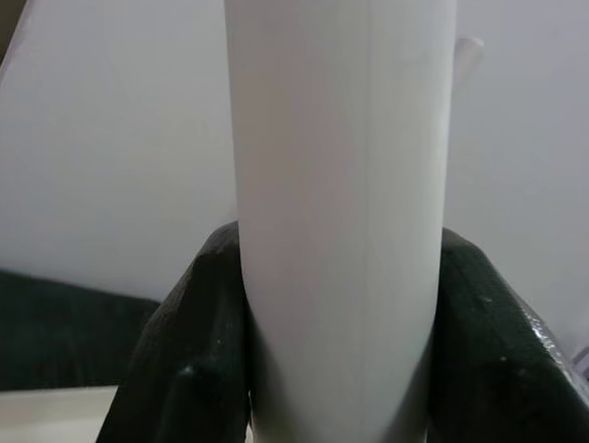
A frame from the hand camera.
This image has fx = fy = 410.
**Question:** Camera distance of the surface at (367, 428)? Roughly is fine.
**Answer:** 6 cm

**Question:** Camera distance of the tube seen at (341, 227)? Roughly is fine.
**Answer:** 6 cm

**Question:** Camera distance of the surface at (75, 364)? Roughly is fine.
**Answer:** 37 cm

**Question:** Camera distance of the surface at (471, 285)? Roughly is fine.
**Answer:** 6 cm

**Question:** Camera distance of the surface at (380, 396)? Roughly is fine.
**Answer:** 6 cm

